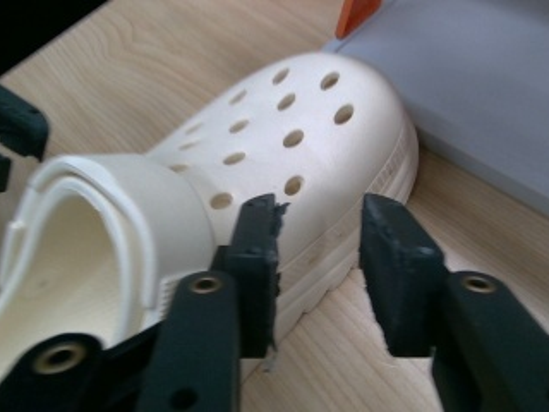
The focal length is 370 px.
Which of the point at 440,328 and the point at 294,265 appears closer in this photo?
the point at 440,328

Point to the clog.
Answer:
(304,129)

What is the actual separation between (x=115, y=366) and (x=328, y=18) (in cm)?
28.3

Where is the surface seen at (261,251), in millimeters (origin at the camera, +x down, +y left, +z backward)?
(9, 2, -74)

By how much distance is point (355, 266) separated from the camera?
17.8 centimetres

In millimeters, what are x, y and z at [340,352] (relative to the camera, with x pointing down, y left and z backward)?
(64, -29, -162)

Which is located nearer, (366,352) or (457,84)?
(366,352)

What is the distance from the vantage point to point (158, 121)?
0.898ft

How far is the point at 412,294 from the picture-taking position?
0.074 metres

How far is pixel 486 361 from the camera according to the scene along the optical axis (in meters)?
0.053

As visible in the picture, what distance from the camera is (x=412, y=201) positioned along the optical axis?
0.613 ft

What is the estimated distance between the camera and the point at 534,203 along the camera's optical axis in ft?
0.542

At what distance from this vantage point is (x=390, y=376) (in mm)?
152

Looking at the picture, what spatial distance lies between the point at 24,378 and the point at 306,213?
0.086 m

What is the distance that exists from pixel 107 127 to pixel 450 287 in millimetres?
280

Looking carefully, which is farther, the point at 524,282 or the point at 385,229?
the point at 524,282

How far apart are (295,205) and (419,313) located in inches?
2.22

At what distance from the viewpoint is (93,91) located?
316 millimetres
